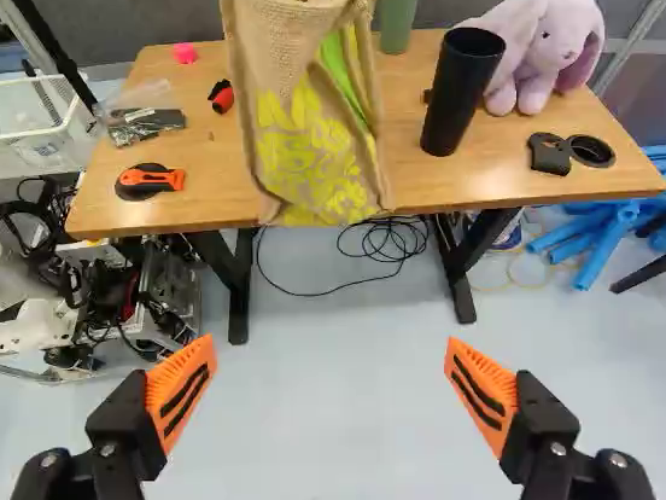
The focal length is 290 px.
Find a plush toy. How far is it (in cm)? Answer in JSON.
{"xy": [553, 30], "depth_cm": 45.9}
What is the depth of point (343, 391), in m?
0.978
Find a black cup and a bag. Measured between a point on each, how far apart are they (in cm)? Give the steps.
Black cup: pixel (459, 53), depth ≈ 38.2 cm
Bag: pixel (298, 35), depth ≈ 19.1 cm
Difference across the image ≈ 24.0 cm
Depth difference = 38.2 - 19.1 = 19.1 cm
Total distance = √(difference across the image² + depth difference²) = √(24.0² + 19.1²) = 30.7 cm
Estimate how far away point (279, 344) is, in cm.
105.7
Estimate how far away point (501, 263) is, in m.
1.188
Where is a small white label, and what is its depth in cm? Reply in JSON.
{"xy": [140, 114], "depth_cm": 56.3}
